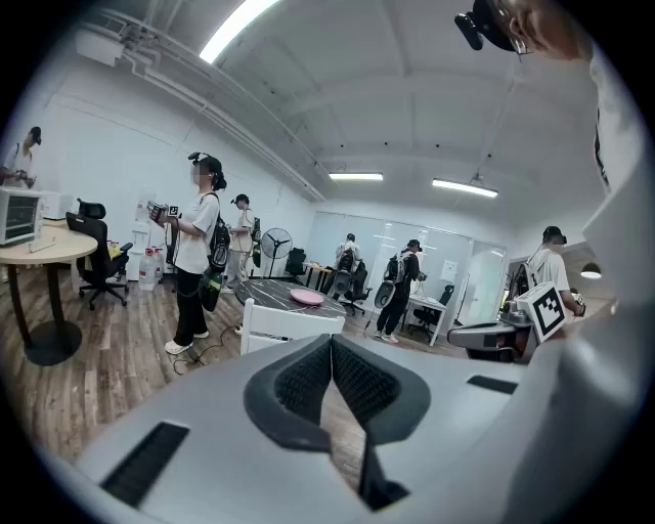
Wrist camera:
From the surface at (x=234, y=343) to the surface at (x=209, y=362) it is 1.2 ft.
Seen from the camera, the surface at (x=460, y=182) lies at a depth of 6.8 ft.
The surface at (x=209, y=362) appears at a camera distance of 3.0 ft.
